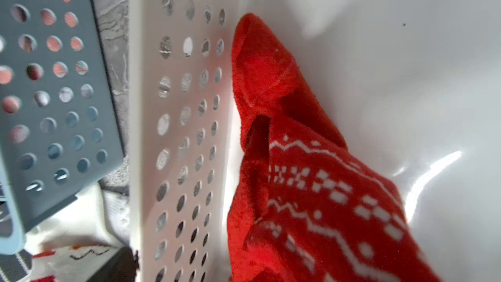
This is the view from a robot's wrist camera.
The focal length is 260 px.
Please give the horizontal and the vertical move that line up the jaws with the white basket near (448,4). (Unit: inches) Leave out the unit. Use signs: + is right and up.
Answer:
3.7, 3.0
Guess how far the white basket near (448,4) is from the lens. (Unit: inches) Leave out the unit.
Answer:
5.0
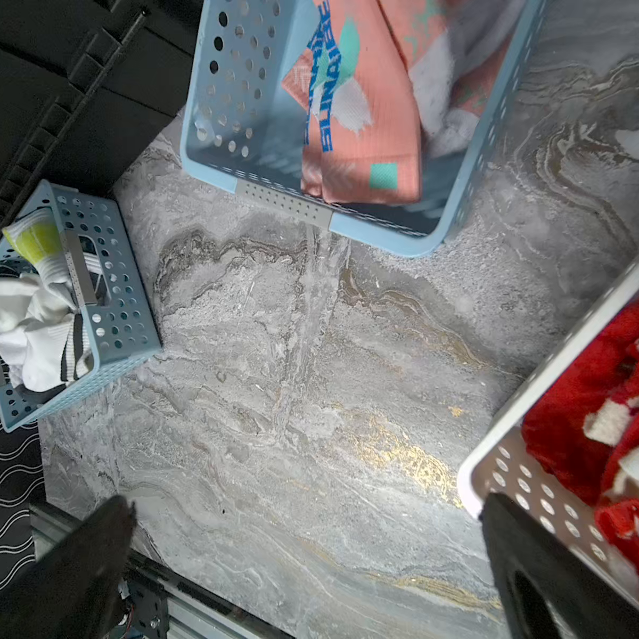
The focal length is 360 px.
Please give the horizontal and the vertical move that line up the jaws with the back blue basket near (243,129). (Unit: inches) Leave out the unit. Positive means right and up.
Answer:
-2.4, 3.2
Guess how far the back blue basket near (243,129) is from the lens. (Unit: inches) Leave out the unit.
Answer:
12.2
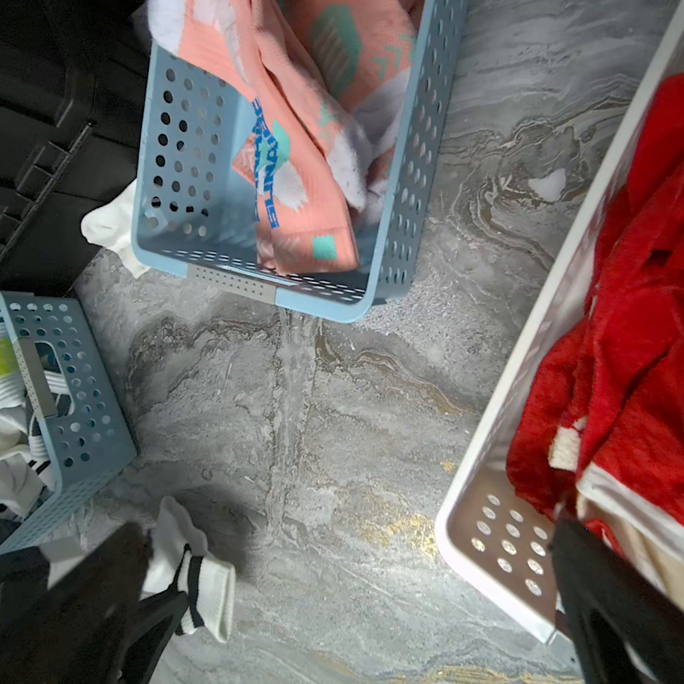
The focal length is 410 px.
Guess how far the white basket near (493,532) is from the lens. (Unit: inches) Leave out the unit.
Answer:
9.0
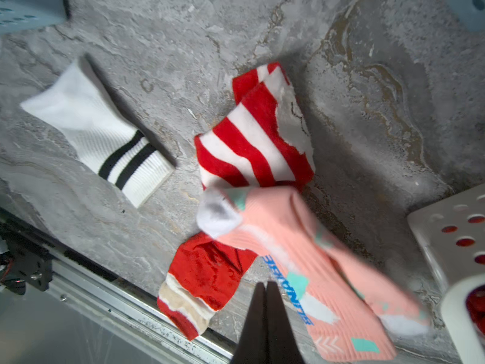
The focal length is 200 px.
Guess how far the pink sock near (345,298) is from the lens. (Unit: inches) Leave out the unit.
Answer:
4.7
